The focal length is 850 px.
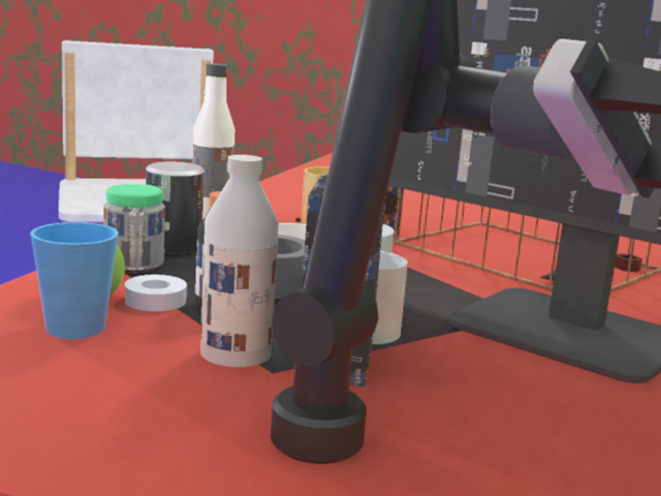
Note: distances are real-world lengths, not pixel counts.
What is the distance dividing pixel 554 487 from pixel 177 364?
0.35m

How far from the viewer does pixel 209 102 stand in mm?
1239

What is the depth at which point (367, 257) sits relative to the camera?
598 mm

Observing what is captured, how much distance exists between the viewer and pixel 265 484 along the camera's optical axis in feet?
1.94

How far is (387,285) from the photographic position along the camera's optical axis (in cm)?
84.1

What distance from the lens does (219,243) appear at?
751mm

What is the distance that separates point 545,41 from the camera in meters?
0.88

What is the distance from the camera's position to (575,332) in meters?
0.90

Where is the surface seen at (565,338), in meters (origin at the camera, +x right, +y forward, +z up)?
(0.243, 0.882, -0.093)

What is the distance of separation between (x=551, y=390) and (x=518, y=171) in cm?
25.7

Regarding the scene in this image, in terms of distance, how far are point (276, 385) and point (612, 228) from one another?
38.4 cm

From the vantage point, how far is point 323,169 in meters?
1.32

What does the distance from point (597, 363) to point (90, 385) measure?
470 mm

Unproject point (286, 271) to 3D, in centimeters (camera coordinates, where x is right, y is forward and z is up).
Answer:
(-4.9, 96.2, -2.6)

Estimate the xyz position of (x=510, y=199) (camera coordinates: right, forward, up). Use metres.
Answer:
(0.197, 0.936, 0.053)

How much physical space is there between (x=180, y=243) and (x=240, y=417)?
44.8cm

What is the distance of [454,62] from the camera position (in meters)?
0.58

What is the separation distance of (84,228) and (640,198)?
21.80 inches
